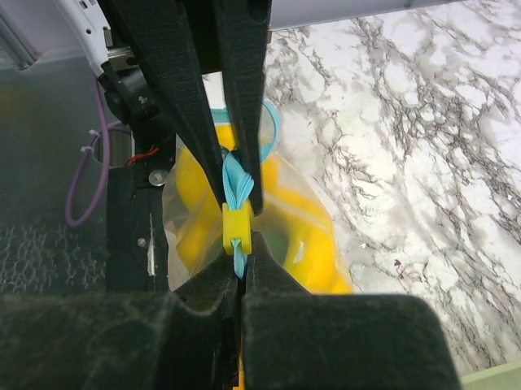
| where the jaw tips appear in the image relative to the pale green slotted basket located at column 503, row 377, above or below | Above. |
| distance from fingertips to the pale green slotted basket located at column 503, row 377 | 277 millimetres. |
